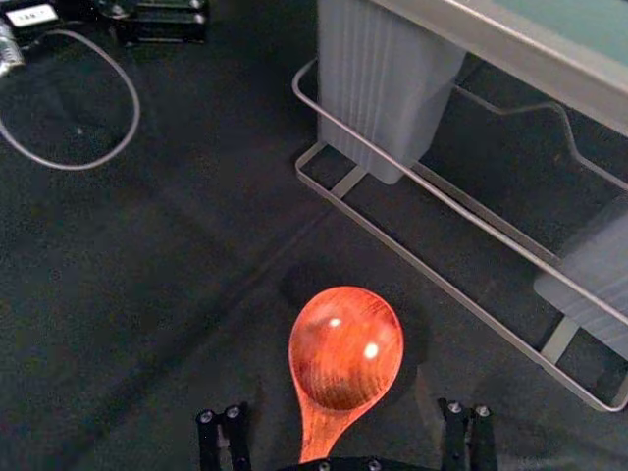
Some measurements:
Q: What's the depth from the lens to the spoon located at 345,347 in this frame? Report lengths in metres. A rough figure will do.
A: 0.22
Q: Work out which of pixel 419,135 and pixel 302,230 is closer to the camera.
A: pixel 419,135
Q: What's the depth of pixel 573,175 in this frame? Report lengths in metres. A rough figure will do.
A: 0.28
